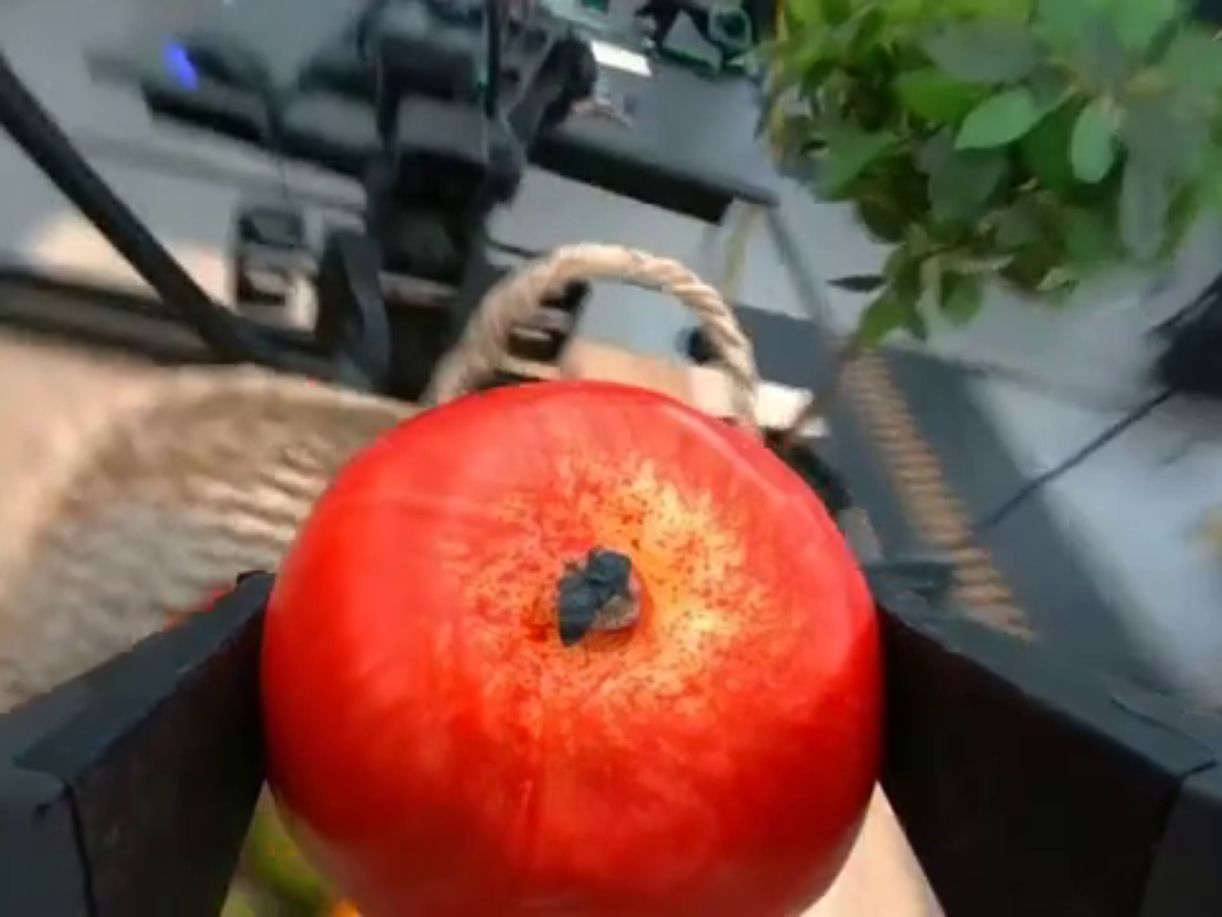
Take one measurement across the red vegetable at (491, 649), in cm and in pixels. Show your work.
Physical size ≈ 6.5 cm
Edges: (266, 649), (877, 649)
Size in the image = 877 - 266 = 611 px
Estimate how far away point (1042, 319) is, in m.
3.493
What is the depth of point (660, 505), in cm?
8.7
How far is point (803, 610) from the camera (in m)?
0.084
